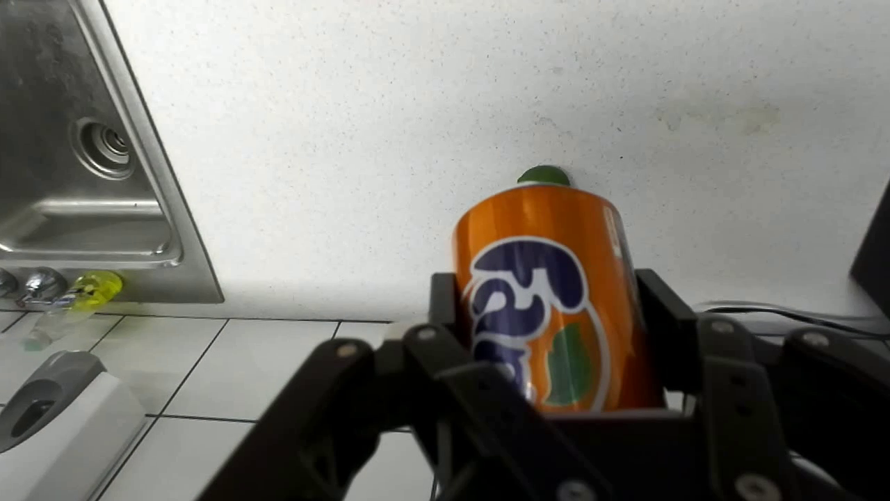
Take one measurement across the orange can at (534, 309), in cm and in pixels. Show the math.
True size ≈ 5.0 cm
Edge pixels: (464, 326), (635, 285)
Size in the image = sqrt((635 - 464)^2 + (326 - 285)^2) = 176 px
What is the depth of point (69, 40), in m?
0.76
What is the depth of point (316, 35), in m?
0.59
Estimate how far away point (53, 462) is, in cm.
57.3
